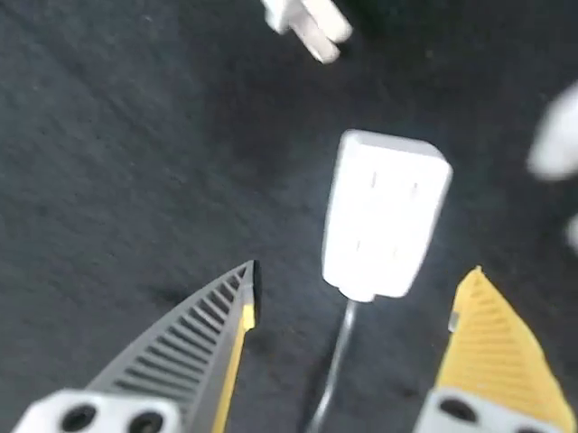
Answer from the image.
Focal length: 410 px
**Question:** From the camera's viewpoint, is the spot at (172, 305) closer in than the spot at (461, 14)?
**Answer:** Nope.

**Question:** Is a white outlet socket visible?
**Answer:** Yep.

